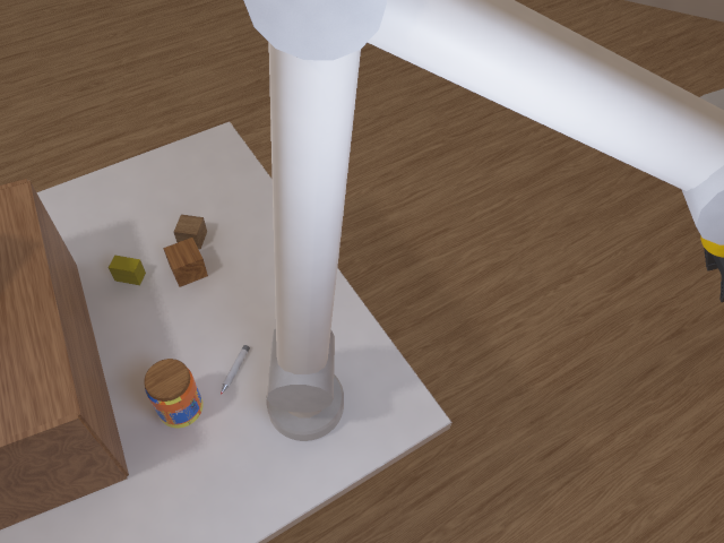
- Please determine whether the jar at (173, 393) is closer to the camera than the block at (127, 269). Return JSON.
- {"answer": true}
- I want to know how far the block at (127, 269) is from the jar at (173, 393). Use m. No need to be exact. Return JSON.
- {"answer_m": 0.3}
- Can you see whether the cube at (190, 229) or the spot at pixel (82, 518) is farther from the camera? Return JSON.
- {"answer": "cube at (190, 229)"}
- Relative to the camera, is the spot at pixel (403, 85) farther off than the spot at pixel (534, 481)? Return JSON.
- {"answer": true}
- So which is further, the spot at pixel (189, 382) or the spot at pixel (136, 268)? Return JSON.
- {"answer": "spot at pixel (136, 268)"}
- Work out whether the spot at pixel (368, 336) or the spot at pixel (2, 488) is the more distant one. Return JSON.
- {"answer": "spot at pixel (368, 336)"}
